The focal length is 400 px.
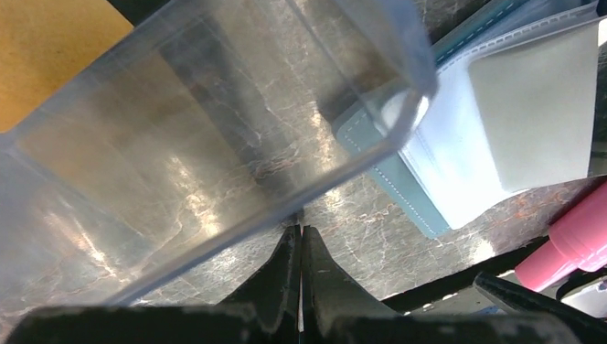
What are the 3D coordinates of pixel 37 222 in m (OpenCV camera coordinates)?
(-0.076, 0.015, 0.113)

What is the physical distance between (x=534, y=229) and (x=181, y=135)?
21.1cm

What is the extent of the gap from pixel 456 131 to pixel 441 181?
25 mm

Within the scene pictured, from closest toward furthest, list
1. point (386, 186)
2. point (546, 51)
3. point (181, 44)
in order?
1. point (181, 44)
2. point (546, 51)
3. point (386, 186)

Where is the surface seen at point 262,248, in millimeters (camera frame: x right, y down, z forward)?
(-16, 30, 156)

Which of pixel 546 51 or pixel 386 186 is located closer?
pixel 546 51

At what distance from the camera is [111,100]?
0.309ft

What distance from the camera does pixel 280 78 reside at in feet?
0.34

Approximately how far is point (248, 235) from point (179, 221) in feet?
0.08

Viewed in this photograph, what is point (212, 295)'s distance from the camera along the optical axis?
169mm

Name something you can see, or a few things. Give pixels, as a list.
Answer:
- rigid clear plastic box (187, 137)

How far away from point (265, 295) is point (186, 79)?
5.4 cm

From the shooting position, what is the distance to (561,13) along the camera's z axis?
105mm

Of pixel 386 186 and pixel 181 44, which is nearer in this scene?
pixel 181 44

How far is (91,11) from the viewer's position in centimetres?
6.8

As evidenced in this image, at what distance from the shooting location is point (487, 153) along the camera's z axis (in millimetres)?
142

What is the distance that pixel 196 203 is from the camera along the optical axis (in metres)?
0.13

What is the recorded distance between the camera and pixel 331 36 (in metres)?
0.10
